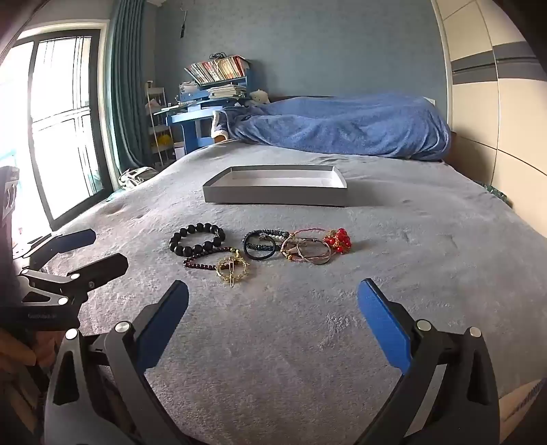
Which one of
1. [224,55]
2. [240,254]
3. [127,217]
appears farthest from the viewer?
[224,55]

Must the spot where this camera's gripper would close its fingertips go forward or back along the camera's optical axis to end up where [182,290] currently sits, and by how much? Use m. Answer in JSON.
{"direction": "back", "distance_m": 0.029}

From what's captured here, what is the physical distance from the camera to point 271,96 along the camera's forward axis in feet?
5.599

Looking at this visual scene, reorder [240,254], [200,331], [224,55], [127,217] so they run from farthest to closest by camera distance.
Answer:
1. [224,55]
2. [127,217]
3. [240,254]
4. [200,331]

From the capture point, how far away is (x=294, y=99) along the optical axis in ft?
4.192

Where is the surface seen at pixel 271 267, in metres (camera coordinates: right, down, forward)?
(0.000, 0.051, 0.247)

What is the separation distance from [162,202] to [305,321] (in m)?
0.444

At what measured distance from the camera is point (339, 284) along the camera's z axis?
0.212 m

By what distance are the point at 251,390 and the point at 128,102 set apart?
2.387 meters

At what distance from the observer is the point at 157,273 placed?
0.239m

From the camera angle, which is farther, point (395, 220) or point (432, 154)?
point (432, 154)

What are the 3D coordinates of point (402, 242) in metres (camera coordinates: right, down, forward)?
(0.198, 0.026, 0.272)

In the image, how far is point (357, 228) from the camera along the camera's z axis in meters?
0.320

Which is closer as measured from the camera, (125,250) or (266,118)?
(125,250)

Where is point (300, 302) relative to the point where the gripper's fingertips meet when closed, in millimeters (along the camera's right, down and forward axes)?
(28, 40, 66)

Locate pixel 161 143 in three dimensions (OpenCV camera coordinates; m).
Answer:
(-1.252, -0.930, 2.040)

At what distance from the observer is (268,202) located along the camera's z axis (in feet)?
1.347

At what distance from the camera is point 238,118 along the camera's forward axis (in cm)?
120.7

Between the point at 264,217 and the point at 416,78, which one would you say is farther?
the point at 416,78

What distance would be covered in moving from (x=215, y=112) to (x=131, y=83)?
54.94 inches

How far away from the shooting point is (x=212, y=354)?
0.145 meters

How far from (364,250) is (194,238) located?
25.3cm

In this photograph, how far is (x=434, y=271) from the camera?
0.203m

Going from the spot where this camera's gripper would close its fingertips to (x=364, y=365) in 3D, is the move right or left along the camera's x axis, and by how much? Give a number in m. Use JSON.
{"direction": "right", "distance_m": 0.072}

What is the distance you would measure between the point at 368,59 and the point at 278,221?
1.927 metres

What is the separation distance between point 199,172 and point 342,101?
1.019 meters

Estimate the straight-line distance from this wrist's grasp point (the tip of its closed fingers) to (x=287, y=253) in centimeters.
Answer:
13.8
